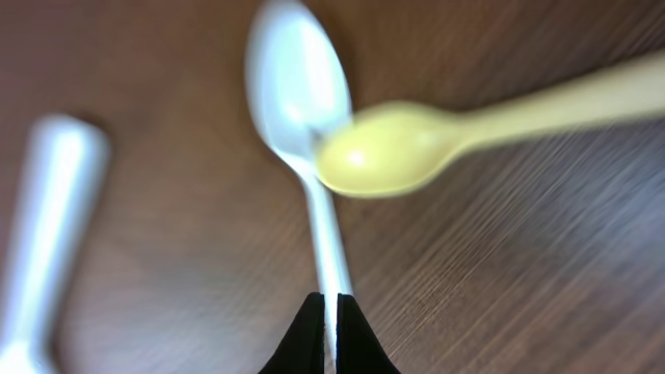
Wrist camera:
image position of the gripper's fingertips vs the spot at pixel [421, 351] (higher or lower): higher
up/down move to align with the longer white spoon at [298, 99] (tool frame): 4.5 cm up
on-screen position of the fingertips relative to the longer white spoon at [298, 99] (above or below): below
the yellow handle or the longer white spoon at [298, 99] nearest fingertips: the longer white spoon
